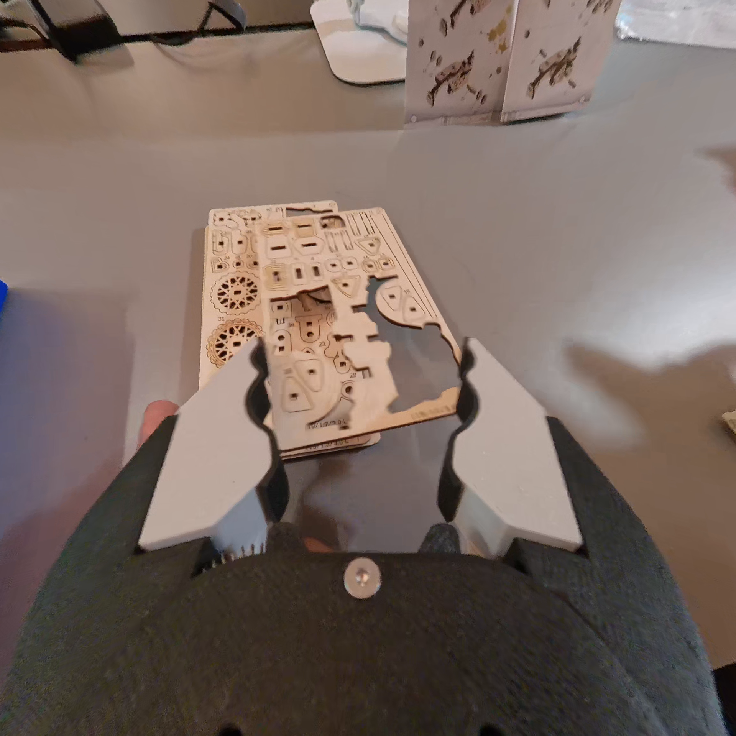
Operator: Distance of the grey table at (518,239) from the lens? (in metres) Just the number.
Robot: 0.234
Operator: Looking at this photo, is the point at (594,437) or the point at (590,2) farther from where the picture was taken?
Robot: point at (590,2)
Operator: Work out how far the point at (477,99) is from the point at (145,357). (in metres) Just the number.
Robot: 0.336
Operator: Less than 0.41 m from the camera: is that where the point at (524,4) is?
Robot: Yes.
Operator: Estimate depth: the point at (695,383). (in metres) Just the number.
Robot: 0.193
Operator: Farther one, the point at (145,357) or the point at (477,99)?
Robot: point at (477,99)
